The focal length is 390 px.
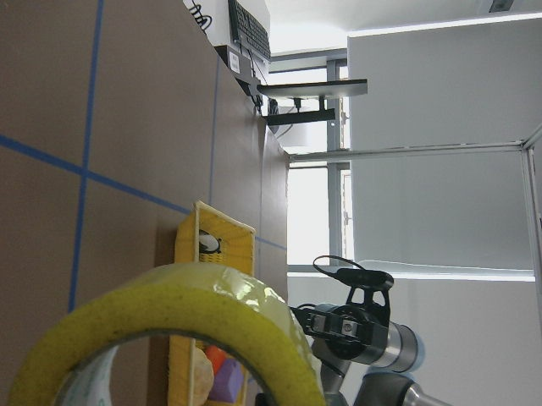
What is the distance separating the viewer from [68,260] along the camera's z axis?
475 millimetres

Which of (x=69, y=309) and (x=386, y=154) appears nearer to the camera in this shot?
(x=69, y=309)

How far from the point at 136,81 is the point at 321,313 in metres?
0.46

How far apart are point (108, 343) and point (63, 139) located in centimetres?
42.5

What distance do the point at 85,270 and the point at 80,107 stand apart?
0.21m

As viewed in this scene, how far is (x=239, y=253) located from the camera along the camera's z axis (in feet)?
3.05

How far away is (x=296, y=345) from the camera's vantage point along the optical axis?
0.12 metres

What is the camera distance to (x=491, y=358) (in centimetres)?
189.1

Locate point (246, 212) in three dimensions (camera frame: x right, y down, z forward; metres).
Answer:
(-0.071, 0.023, 1.107)

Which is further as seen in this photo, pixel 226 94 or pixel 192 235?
pixel 226 94

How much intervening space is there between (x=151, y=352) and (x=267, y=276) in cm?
67.2

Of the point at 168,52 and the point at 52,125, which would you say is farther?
the point at 168,52

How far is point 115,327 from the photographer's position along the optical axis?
0.12m

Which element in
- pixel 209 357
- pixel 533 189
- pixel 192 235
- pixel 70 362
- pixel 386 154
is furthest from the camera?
pixel 386 154

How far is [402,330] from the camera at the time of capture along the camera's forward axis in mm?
591

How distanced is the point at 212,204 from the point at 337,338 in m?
0.46

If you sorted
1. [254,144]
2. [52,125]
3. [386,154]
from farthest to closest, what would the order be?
[386,154] → [254,144] → [52,125]

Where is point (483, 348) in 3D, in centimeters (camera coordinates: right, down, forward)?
(103.2, 70.4, 190.8)

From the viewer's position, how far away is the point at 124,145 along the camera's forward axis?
59.5 centimetres

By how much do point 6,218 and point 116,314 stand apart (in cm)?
35.4

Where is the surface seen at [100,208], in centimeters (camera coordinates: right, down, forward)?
(-23.3, 0.5, 53.7)

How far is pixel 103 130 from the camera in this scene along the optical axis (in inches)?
21.63

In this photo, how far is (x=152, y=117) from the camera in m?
0.67
